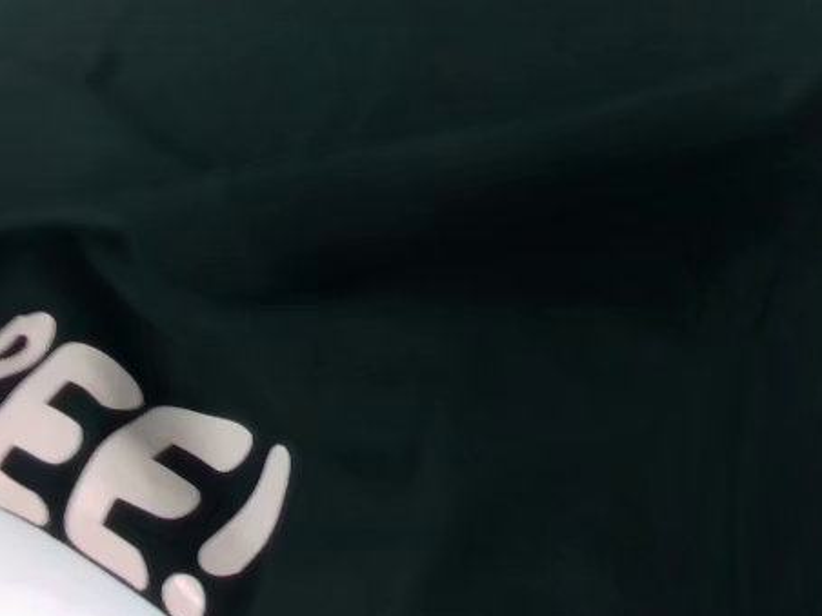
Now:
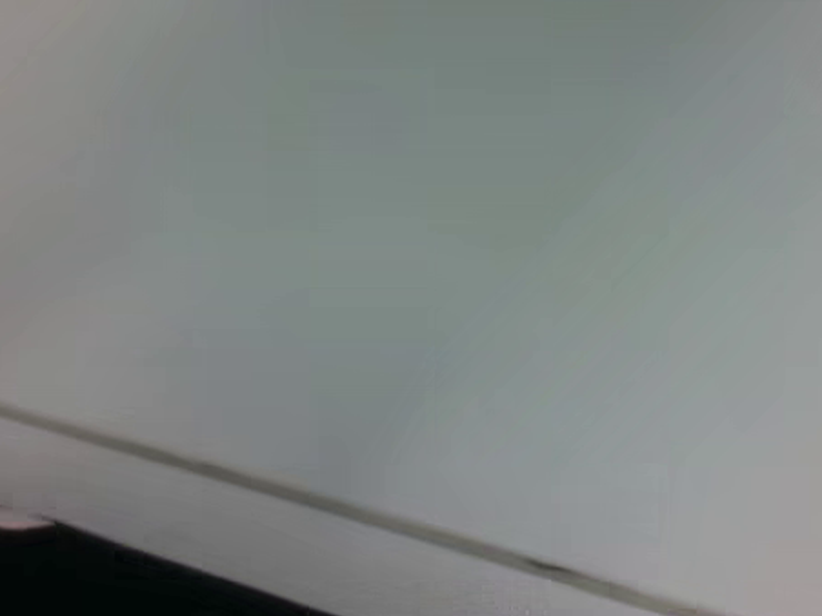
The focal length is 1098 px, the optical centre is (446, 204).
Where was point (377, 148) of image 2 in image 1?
out of view
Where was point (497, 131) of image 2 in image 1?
out of view
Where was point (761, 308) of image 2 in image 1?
out of view
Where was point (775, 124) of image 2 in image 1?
out of view
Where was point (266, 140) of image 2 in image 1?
out of view
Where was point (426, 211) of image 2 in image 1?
out of view
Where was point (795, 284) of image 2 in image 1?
out of view
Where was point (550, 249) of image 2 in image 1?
out of view
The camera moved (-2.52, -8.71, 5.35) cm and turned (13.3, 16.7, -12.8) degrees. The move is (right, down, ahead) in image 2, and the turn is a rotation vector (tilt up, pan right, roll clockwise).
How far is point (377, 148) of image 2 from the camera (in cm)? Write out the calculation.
In image 1: out of view, so can't triangulate
Depth ≈ 51.8 cm
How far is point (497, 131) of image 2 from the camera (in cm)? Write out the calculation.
In image 1: out of view, so can't triangulate
Depth ≈ 52.9 cm
